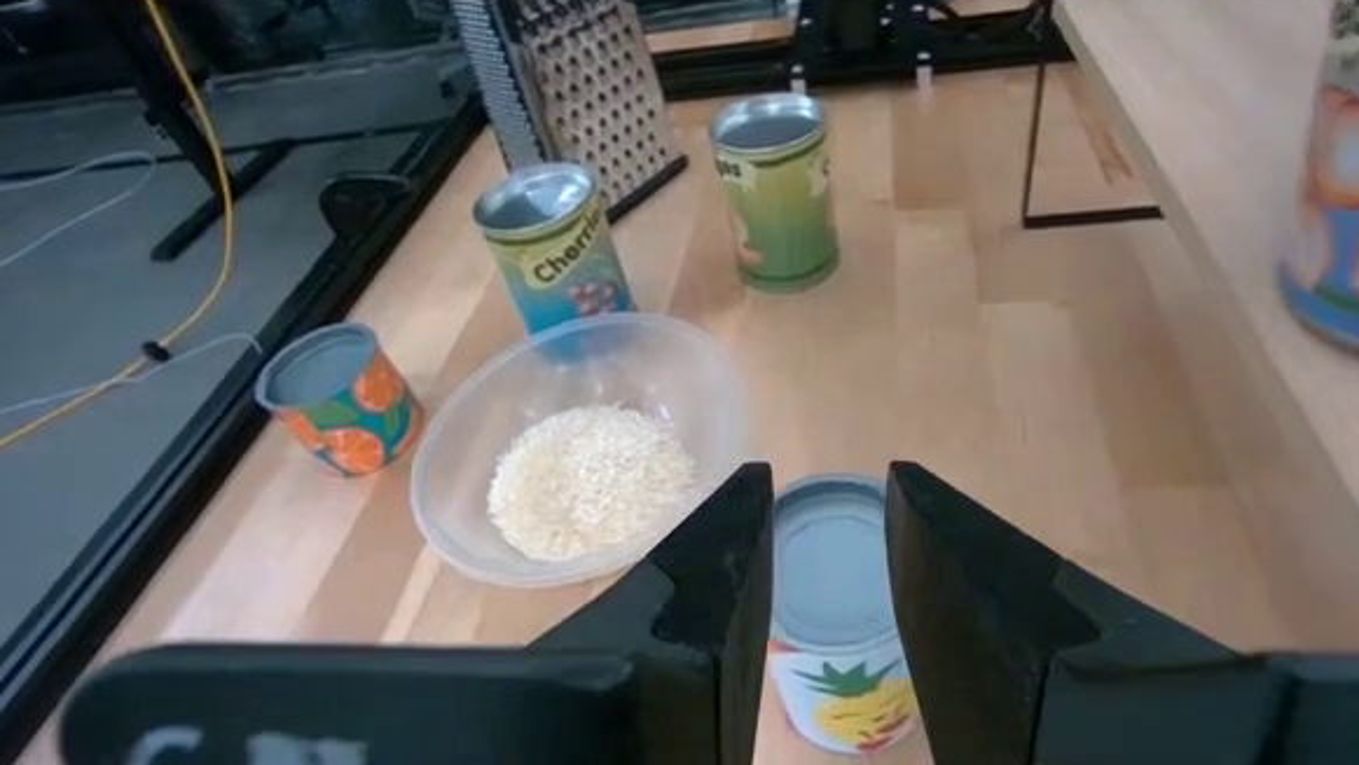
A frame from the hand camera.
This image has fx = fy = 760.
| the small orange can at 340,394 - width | 6.0 cm |
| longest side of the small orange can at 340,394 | 8.7 cm |
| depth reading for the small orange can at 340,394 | 38.8 cm |
